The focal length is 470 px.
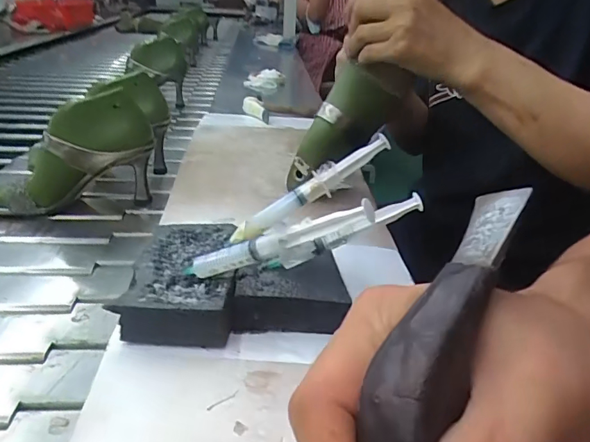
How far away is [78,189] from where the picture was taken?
2.184ft

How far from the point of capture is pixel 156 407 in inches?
11.63

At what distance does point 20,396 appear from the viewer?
0.366 metres

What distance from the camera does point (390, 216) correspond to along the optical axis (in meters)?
0.380

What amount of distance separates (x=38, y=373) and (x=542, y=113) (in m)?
0.503

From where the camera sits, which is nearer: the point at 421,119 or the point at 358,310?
the point at 358,310

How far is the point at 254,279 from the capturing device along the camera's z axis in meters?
0.364

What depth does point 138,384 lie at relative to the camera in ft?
1.014

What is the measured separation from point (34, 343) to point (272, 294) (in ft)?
0.734

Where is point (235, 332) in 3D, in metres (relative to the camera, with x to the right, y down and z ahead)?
(-0.045, 0.085, 0.359)

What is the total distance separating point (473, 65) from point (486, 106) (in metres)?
0.044

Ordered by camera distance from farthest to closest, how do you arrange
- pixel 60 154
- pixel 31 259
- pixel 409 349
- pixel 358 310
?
pixel 60 154
pixel 31 259
pixel 358 310
pixel 409 349

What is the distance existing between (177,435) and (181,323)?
3.02 inches

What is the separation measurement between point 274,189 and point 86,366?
30.2 centimetres

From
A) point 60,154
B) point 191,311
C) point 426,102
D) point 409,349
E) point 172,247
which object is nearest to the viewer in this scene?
point 409,349

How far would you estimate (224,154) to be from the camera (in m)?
0.691

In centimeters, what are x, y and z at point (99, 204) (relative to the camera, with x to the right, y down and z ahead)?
(-27.9, -2.3, 68.5)

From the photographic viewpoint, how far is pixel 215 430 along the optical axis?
28.4 centimetres

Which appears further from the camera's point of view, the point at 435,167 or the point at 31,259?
the point at 435,167

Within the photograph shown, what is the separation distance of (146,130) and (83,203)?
148mm

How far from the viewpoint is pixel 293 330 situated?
1.186ft

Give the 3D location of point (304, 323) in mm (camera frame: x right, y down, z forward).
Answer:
(8, 78, 358)

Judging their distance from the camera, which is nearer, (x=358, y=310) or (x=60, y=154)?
(x=358, y=310)
